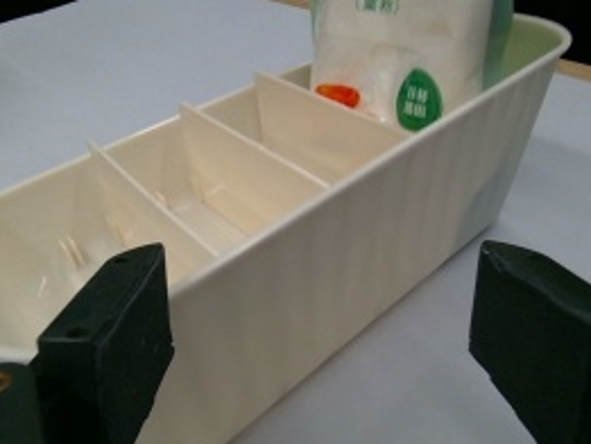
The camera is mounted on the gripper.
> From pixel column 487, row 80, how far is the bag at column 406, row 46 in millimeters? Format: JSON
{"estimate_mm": 37}
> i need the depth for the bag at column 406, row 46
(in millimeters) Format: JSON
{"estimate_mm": 214}
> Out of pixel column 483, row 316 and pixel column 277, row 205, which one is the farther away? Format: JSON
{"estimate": "pixel column 277, row 205"}
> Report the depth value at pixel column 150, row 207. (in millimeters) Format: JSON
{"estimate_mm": 188}
